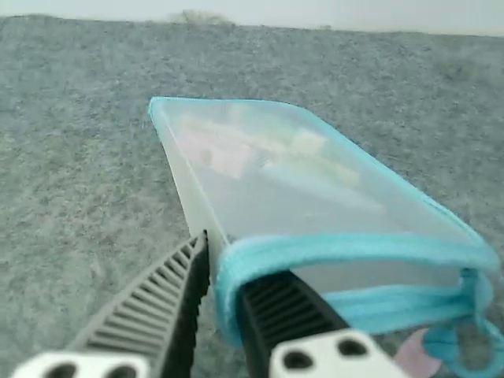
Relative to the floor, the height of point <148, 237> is zero millimetres.
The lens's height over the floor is one hundred eighty-six millimetres.
